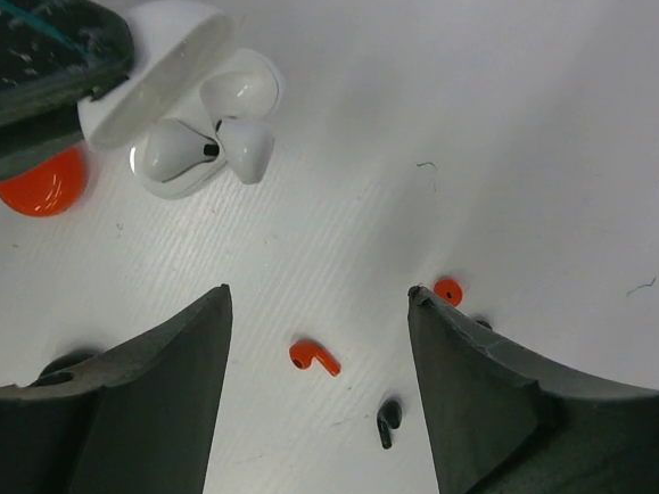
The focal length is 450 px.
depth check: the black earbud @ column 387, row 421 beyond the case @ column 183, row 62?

yes

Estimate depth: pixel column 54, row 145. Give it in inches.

4.9 inches

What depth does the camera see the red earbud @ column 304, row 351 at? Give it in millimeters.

253 millimeters

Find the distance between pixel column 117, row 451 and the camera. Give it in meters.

0.067 meters

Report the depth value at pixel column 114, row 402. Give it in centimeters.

6.5 centimeters

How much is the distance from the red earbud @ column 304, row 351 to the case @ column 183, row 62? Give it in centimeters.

18.3 centimeters

